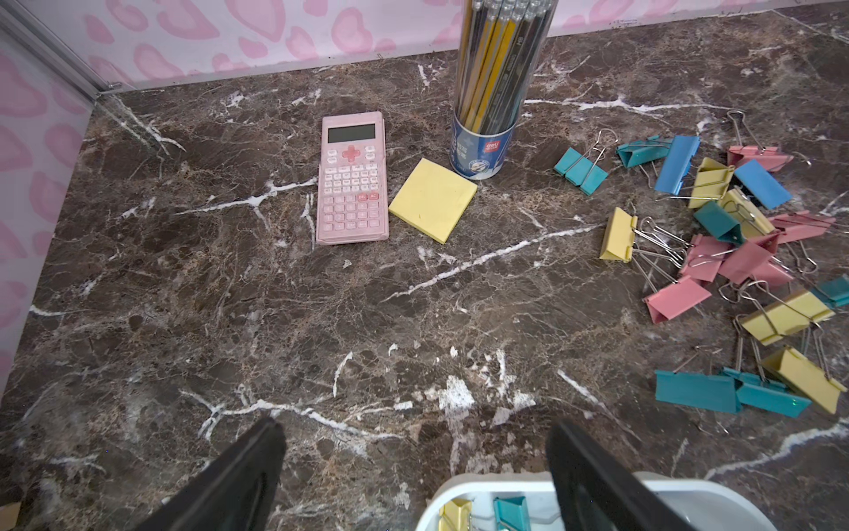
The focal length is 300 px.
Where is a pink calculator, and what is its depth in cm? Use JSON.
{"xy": [351, 181], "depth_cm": 34.8}
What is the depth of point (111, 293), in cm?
33.9
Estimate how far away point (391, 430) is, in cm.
28.0
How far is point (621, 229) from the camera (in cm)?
31.0
